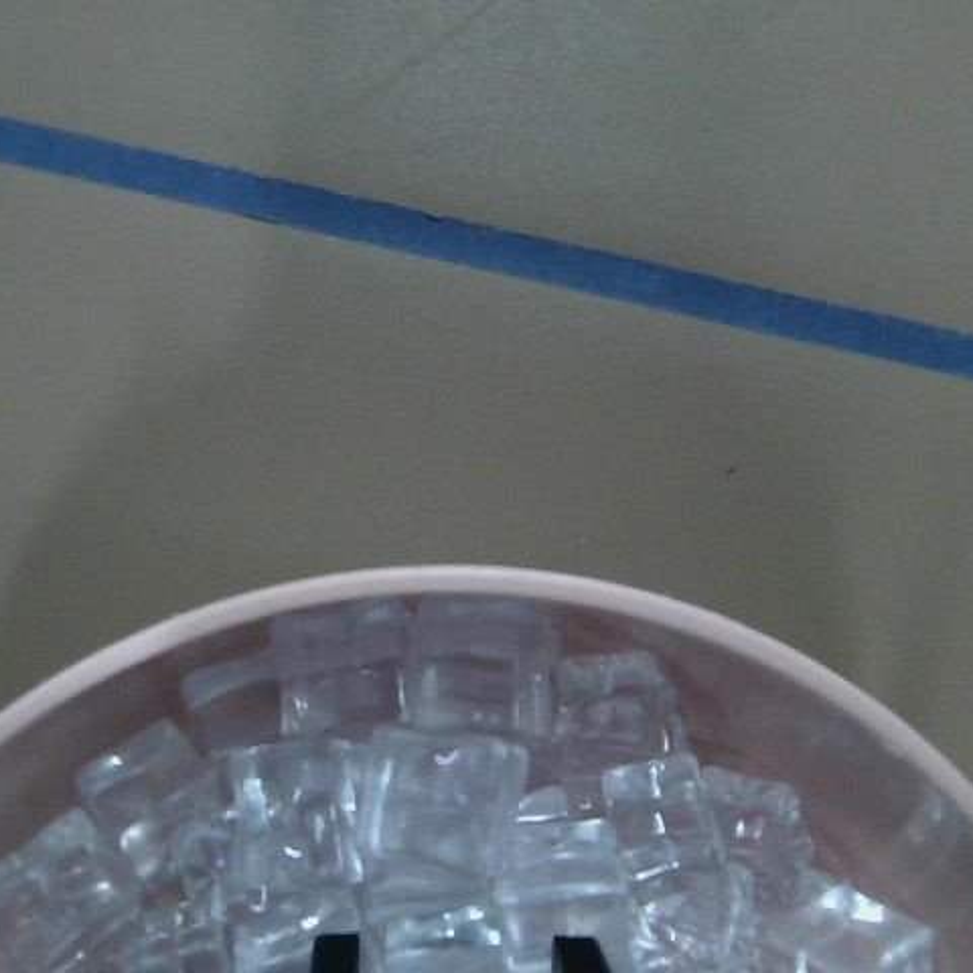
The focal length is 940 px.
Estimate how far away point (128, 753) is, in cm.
18.5
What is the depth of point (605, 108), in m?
0.22
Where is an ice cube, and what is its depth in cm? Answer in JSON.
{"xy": [442, 791], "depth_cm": 16.4}
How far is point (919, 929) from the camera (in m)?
0.16
